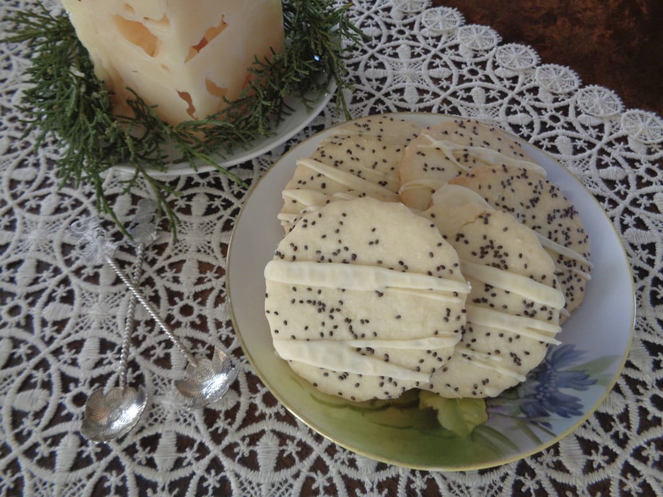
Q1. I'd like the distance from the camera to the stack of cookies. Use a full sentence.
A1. Seen from the camera, the stack of cookies lies at a depth of 27 cm.

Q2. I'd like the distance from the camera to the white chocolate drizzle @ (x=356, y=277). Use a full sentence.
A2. Seen from the camera, the white chocolate drizzle @ (x=356, y=277) lies at a depth of 27 cm.

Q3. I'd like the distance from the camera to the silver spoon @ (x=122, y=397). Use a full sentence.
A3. Seen from the camera, the silver spoon @ (x=122, y=397) lies at a depth of 29 cm.

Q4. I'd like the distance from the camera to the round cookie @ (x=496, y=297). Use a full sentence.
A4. Seen from the camera, the round cookie @ (x=496, y=297) lies at a depth of 28 cm.

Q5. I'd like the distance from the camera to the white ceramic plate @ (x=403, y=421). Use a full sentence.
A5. Seen from the camera, the white ceramic plate @ (x=403, y=421) lies at a depth of 27 cm.

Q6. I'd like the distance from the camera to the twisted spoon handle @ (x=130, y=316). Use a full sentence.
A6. Seen from the camera, the twisted spoon handle @ (x=130, y=316) lies at a depth of 32 cm.

